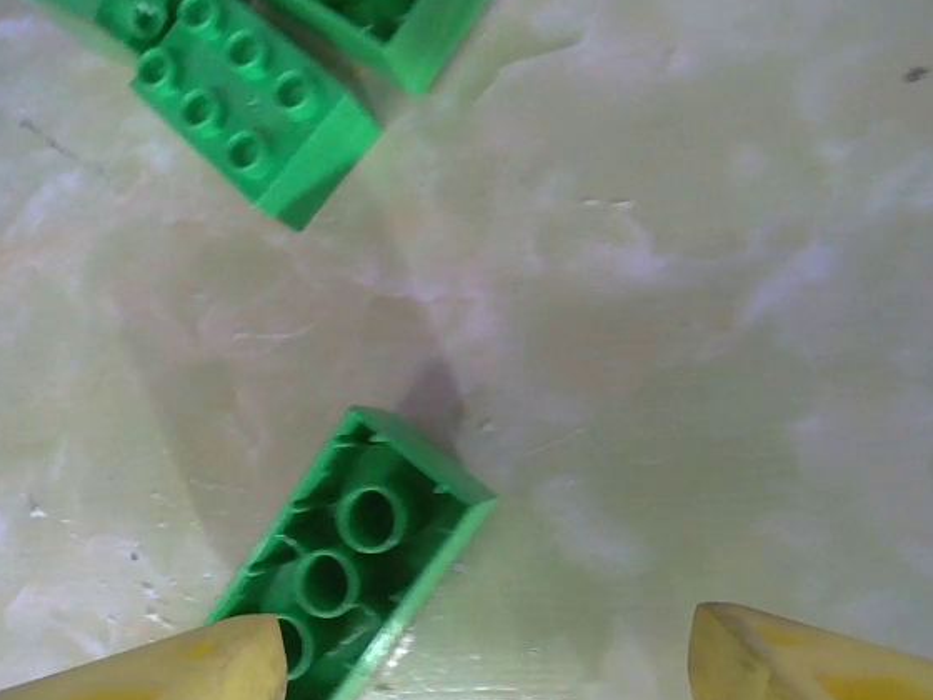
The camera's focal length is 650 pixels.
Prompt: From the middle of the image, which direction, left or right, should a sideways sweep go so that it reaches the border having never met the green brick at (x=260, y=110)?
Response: Right

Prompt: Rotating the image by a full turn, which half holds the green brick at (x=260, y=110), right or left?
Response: Left

